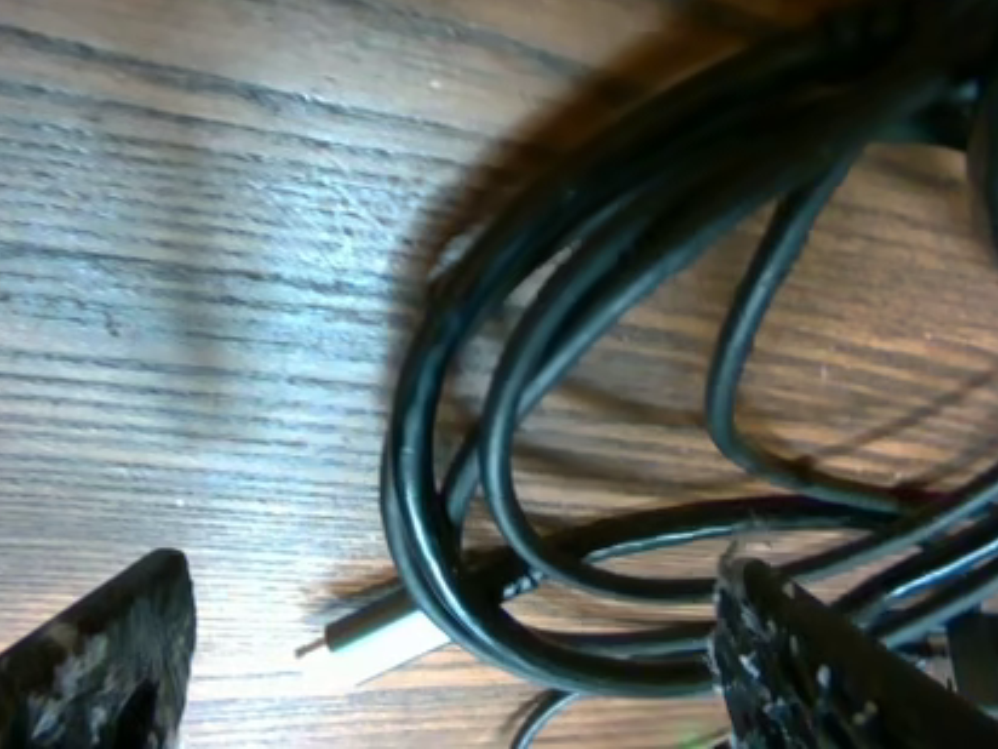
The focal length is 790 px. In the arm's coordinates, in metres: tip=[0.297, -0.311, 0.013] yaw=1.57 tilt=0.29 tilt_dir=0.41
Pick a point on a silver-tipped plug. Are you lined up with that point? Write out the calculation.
Silver-tipped plug: at (371, 641)
Spot straight below the gripper: (446, 519)
Error right in the image ≈ -0.012 m
Error up in the image ≈ -0.046 m
Image right, in the arm's axes = (cos(yaw), sin(yaw)) = (cos(1.57), sin(1.57)) = (0.001, 1.000)
Image up, in the arm's axes = (-sin(yaw), cos(yaw)) = (-1.000, 0.001)
Move = error right · image right + error up · image up = -0.012 · (0.001, 1.000) + (-0.046) · (-1.000, 0.001) = (0.046, -0.012) m
New position = tip + move = (0.297, -0.311) + (0.046, -0.012) = (0.343, -0.323) m
Distance to move = √(0.046² + (-0.012)²) = 0.048 m
Lined up (within 0.02 m)? 0.048 ≥ 0.02, so no
